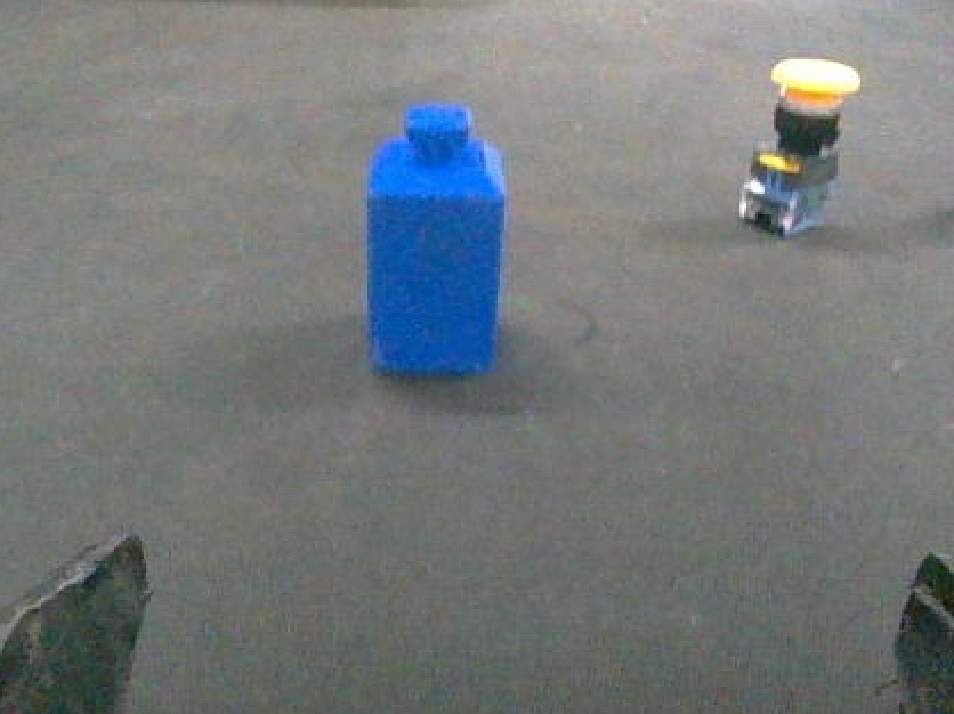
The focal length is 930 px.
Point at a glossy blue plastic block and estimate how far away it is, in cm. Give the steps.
Location: (437, 185)
Edge pixels: (437, 106), (437, 372)
Size in pixels = 372 − 106 = 266 px
Physical size ≈ 9.5 cm
Depth = focal length × physical size / size in pixels = 930 × 9.5 / 266 = 33.2 cm
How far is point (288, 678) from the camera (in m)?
0.23
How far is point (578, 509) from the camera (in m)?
0.28
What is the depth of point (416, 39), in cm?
85.8
